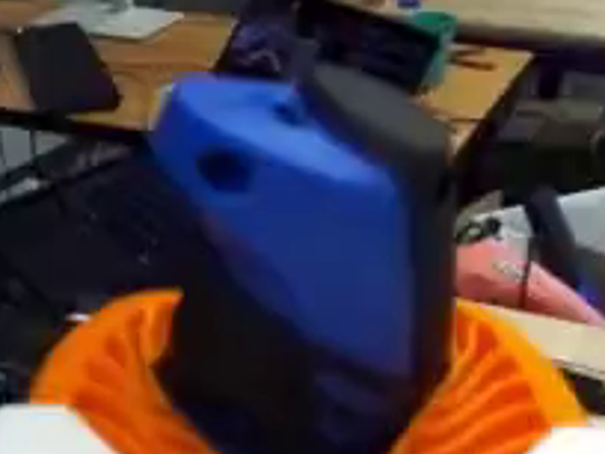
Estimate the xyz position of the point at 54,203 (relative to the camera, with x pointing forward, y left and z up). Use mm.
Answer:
(1131, 259, 25)

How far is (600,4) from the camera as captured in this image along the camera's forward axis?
227.4 cm

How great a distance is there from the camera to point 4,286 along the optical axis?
1779 millimetres

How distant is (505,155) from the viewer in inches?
109.32

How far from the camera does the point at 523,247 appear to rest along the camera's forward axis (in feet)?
3.589

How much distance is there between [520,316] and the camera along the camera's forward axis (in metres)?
0.908

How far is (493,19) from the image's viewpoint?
7.163 ft

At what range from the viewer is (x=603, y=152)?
2821 millimetres

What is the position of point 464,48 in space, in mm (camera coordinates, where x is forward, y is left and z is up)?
(1954, -288, 317)

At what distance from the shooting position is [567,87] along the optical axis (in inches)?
144.28

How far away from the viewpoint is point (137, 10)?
212.4cm
